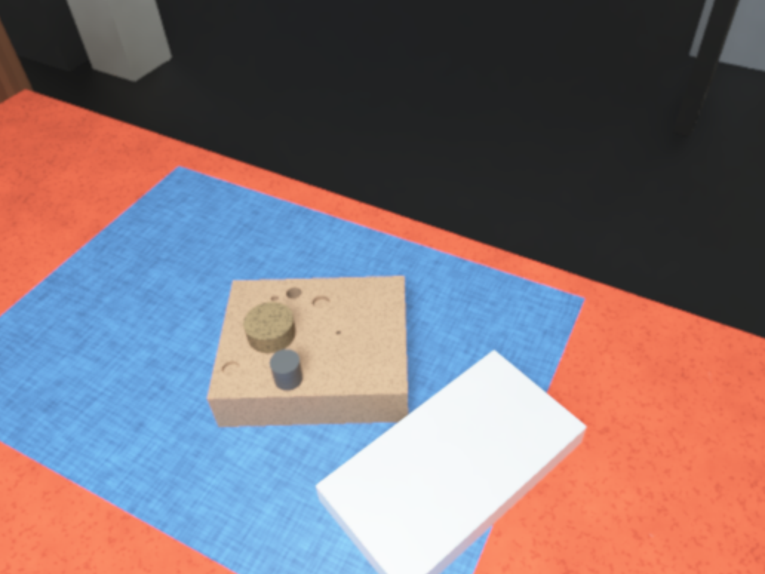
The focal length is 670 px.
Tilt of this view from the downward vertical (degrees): 43°
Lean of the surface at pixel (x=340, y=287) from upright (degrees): 90°
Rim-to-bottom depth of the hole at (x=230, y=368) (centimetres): 0.5 centimeters
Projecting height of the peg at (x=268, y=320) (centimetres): 2.1 centimeters
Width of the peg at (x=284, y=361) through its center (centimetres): 2.8 centimeters
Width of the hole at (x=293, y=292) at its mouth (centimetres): 1.7 centimeters
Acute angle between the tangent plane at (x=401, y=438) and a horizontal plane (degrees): 0°
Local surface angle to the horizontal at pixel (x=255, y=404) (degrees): 88°
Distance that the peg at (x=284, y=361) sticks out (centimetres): 2.8 centimeters
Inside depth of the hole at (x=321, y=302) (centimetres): 0.6 centimeters
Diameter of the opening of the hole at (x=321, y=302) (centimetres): 1.8 centimeters
